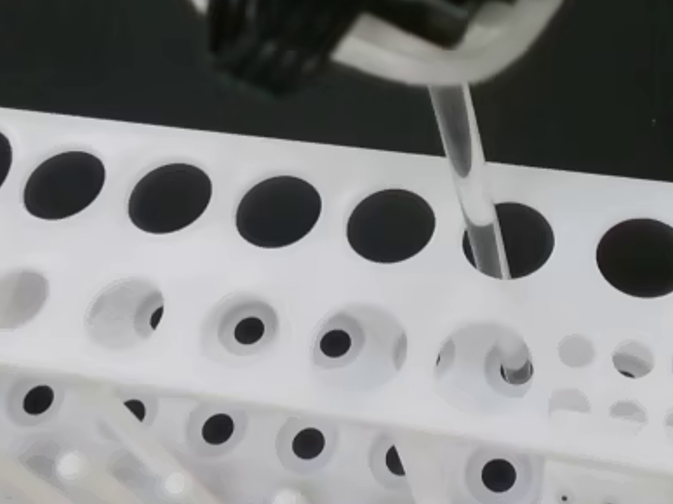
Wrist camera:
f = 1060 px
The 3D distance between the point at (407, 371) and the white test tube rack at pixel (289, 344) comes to 0.03 m.
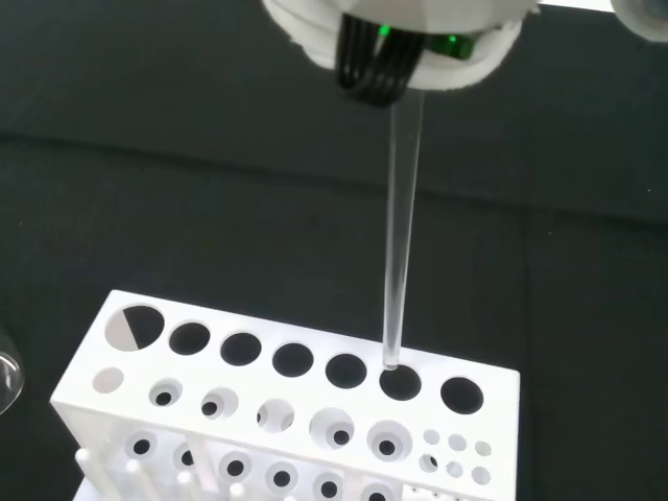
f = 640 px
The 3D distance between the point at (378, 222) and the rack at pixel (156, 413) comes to 0.26 m.
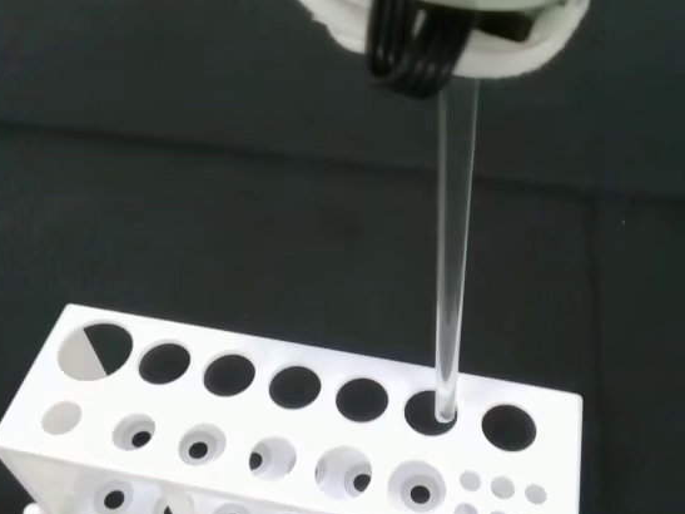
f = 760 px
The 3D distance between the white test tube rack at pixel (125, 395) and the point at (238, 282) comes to 0.15 m.
